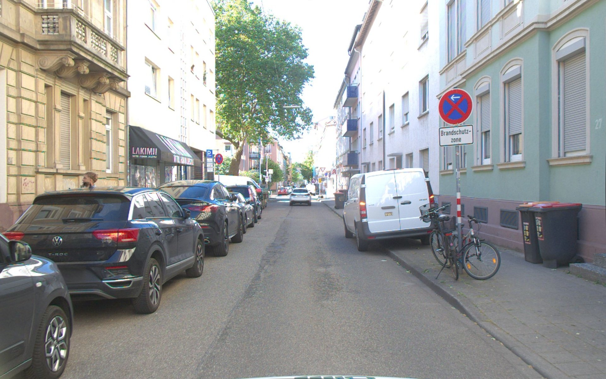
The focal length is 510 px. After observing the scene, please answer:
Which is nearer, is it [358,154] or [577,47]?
[577,47]

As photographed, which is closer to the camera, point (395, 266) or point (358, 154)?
point (395, 266)

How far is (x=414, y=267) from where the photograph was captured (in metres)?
9.62

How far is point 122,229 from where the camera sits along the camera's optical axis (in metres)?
5.85

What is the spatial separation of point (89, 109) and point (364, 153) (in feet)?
88.5

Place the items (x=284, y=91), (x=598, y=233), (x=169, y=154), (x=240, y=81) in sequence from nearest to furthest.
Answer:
(x=598, y=233), (x=169, y=154), (x=240, y=81), (x=284, y=91)

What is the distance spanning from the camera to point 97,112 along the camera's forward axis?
52.6 ft

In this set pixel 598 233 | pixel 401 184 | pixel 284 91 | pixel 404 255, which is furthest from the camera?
pixel 284 91

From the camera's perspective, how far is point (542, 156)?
10126 mm

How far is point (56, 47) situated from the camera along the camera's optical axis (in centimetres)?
1211

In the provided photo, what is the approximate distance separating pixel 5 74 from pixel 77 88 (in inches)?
127

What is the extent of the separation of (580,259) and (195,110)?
25.9 m

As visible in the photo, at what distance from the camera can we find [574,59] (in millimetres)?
9520

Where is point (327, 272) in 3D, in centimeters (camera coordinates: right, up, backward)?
(35, -149, -927)

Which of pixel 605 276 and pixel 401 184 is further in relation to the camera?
pixel 401 184

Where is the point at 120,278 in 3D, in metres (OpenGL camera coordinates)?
(-2.13, -1.00, -5.80)

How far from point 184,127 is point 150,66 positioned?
6.52 metres

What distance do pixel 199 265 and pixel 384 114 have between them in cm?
2279

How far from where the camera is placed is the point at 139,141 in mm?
19518

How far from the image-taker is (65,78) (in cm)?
1391

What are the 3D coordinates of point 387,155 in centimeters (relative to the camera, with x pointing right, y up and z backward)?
(463, 171, -2966)

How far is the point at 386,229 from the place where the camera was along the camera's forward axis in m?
12.0

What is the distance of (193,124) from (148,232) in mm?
25145
